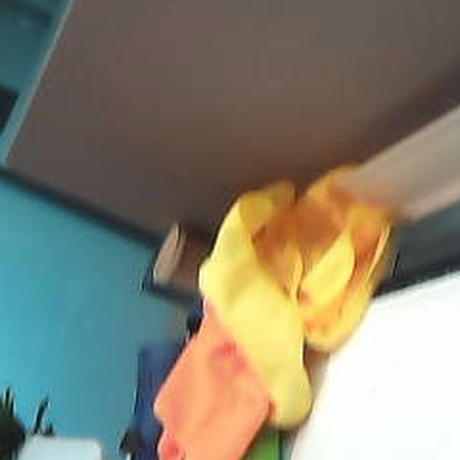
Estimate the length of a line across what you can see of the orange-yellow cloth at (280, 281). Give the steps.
Real size ≈ 14.1 cm
Endpoints: (215, 244), (356, 325)
Apparent size = sqrt((356 - 215)^2 + (325 - 244)^2) = 163 px
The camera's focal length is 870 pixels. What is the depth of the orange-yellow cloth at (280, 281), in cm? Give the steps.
Distance = focal length * real size / apparent size = 870 * 14.1 / 163 = 75.3 cm
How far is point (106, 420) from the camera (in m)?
2.890
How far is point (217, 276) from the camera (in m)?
0.794
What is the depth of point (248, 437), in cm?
76.3
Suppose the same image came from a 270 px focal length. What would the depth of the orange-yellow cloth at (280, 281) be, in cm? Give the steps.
Distance = focal length * real size / apparent size = 270 * 14.1 / 163 = 23.4 cm
